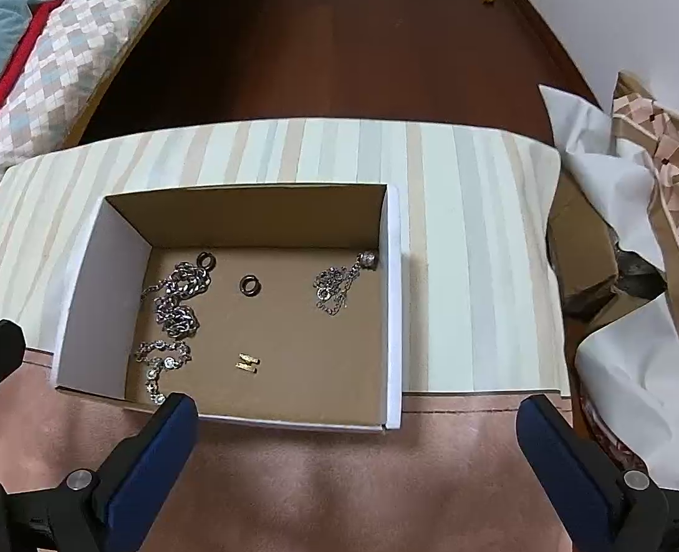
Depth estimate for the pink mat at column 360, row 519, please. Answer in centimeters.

19.2 cm

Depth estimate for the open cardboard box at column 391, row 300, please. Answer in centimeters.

16.9 cm

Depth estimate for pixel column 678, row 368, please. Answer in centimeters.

43.3 cm

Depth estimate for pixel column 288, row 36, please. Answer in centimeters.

109.0 cm

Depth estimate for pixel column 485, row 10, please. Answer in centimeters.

114.7 cm

